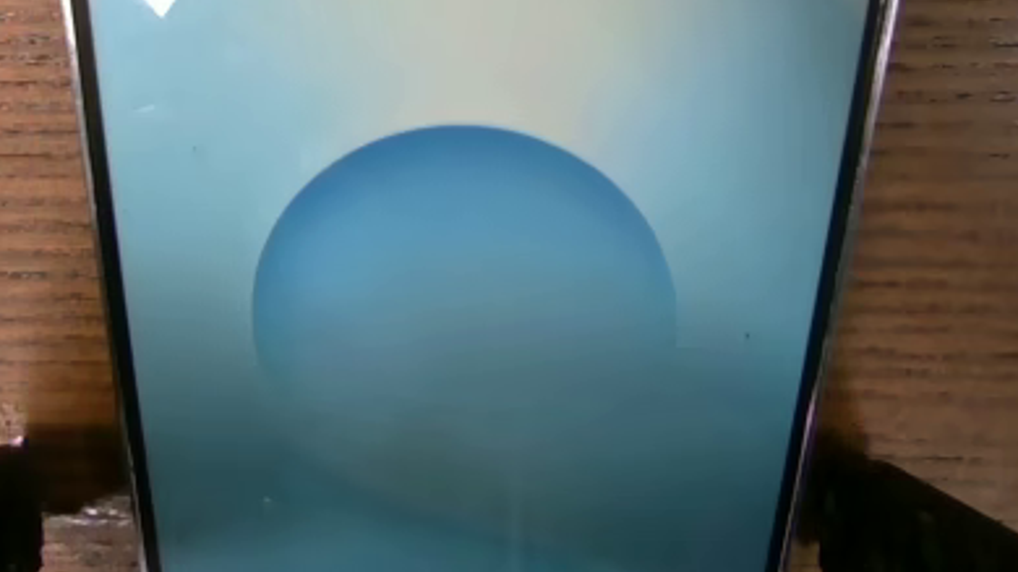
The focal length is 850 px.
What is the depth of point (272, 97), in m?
0.077
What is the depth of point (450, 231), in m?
0.080
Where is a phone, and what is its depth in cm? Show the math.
Pixel: (478, 40)
Opposite edges: (97, 235), (844, 235)
Span in pixels = 844 − 97 = 747 px
Actual span ≈ 7.1 cm
Distance from the camera = focal length × actual span ÷ span in pixels = 850 × 7.1 ÷ 747 = 8.1 cm
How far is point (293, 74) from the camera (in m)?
0.076
